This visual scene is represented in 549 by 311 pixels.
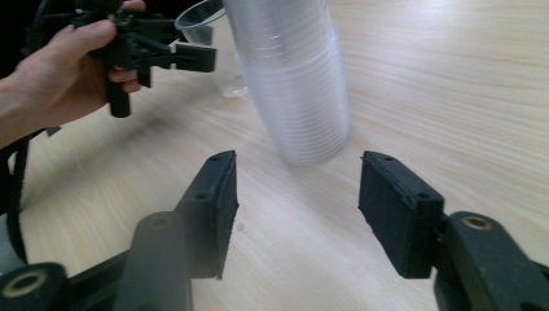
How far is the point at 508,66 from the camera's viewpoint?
0.774 ft

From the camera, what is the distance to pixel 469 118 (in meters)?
0.214

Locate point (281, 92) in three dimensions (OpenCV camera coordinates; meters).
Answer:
(0.005, -0.041, 0.182)

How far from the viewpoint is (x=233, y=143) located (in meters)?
0.280

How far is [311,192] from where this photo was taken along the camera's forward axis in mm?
214

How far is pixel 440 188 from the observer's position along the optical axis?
18.5 cm

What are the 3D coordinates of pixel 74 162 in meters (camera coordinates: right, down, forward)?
(-0.248, 0.008, 0.348)

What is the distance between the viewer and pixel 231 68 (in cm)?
32.1

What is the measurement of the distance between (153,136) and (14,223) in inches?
6.57

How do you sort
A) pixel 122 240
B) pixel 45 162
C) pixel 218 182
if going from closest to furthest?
pixel 218 182 < pixel 122 240 < pixel 45 162

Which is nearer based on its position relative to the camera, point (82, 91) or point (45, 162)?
point (82, 91)

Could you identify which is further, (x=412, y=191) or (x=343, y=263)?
(x=343, y=263)

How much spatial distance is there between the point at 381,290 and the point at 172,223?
13.6cm

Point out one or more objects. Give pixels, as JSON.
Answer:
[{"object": "single cup", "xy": [201, 20]}]

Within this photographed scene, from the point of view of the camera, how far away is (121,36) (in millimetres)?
253

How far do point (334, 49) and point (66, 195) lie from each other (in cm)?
31.8

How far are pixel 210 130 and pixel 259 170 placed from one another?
0.302 ft

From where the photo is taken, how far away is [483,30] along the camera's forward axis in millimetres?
276
